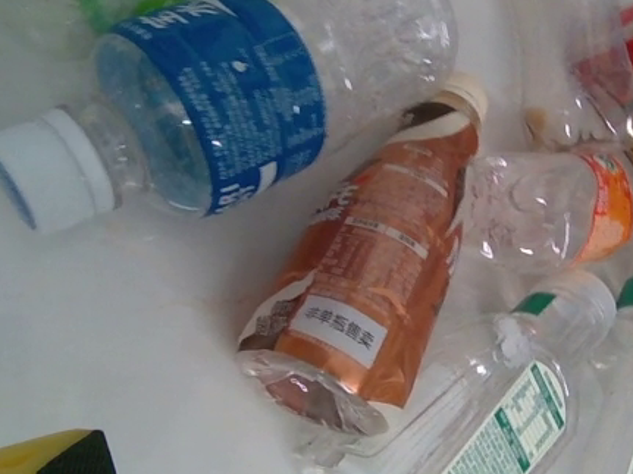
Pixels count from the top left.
Question: Scrolling through this picture from its upper end, which of the white cap at (50, 169) or the blue-labelled bottle at (226, 90) do you come across first? Answer in JSON.
Answer: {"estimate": "the blue-labelled bottle"}

Question: If someone wants the gripper to back off from the blue-labelled bottle at (226, 90), which way, right or left, should they move it in the camera's view? Answer in JSON.
Answer: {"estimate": "right"}

Question: If you sort the white cap at (50, 169) and the blue-labelled bottle at (226, 90) by negative x ascending, which is at index 0, the white cap at (50, 169) or the blue-labelled bottle at (226, 90)? Answer in JSON.
Answer: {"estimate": "the blue-labelled bottle"}

Question: To centre the white cap at (50, 169) in the shot, which way should the camera pan, left or right? Answer in JSON.
Answer: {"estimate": "left"}

